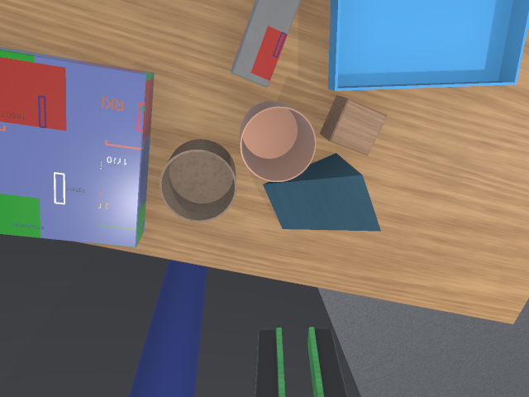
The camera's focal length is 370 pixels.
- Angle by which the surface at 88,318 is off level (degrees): 90
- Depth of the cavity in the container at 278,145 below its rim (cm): 6
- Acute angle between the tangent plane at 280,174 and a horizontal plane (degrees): 89
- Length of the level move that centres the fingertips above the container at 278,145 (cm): 4
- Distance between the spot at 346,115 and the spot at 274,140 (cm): 7
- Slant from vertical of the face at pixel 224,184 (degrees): 90
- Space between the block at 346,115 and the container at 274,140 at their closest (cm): 2
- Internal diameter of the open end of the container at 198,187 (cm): 6
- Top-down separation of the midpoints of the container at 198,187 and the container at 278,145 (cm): 7
